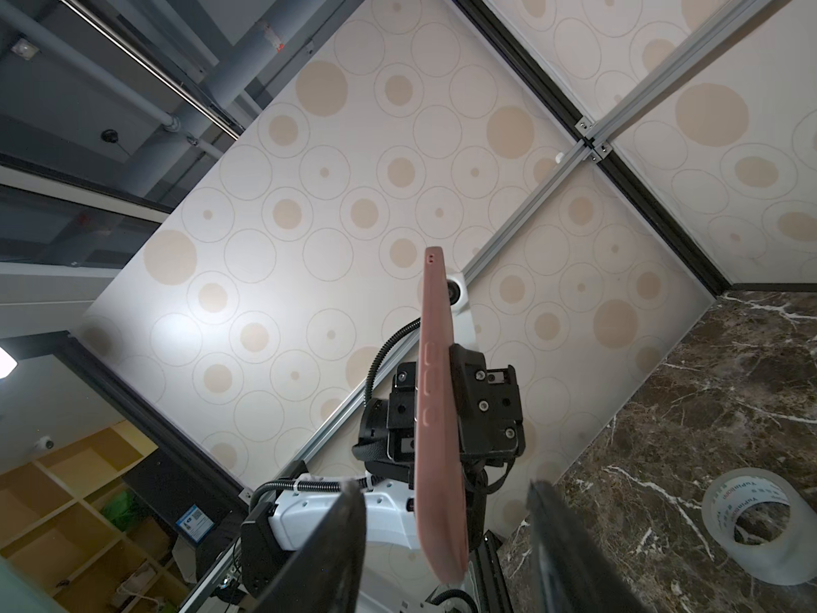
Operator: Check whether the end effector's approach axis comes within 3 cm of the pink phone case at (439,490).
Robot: yes
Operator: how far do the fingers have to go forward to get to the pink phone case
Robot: 1.2 cm
